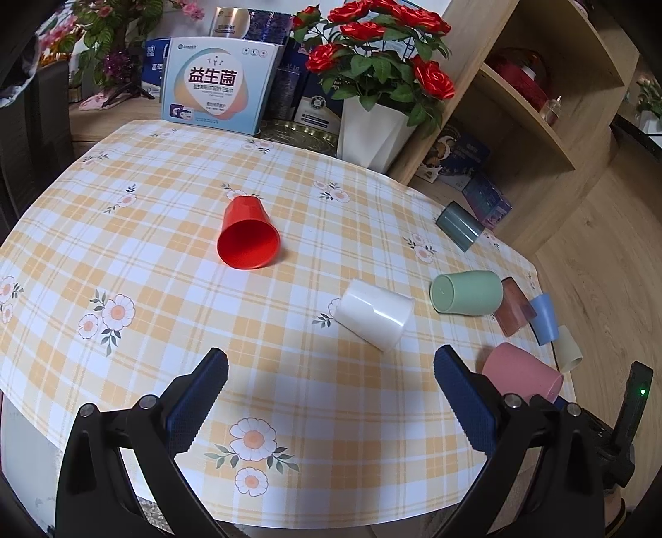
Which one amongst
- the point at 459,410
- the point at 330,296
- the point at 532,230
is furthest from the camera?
the point at 532,230

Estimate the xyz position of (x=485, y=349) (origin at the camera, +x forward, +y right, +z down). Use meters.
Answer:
(0.329, 0.242, 0.116)

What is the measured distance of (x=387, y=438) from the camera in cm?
20.7

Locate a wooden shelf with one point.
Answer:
(528, 113)

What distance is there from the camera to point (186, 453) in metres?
0.14

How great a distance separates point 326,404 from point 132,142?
550 mm

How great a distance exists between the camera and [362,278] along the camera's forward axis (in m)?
0.32

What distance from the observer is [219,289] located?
0.24 meters

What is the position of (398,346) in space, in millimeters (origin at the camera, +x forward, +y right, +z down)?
(279, 80, 83)

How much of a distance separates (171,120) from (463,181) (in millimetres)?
935

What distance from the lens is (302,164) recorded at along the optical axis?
17.82 inches

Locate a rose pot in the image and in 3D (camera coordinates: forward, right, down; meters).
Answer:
(372, 133), at (0.446, 0.086, -0.281)

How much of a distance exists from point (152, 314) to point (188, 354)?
0.181 feet

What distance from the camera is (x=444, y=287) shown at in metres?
0.32

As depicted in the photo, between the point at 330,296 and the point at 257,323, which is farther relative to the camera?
the point at 330,296

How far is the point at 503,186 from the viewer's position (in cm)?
67.9

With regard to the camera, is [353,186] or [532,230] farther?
[532,230]

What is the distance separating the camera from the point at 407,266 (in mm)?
374

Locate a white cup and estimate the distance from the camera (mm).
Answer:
(375, 315), 232 mm

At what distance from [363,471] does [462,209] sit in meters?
0.49
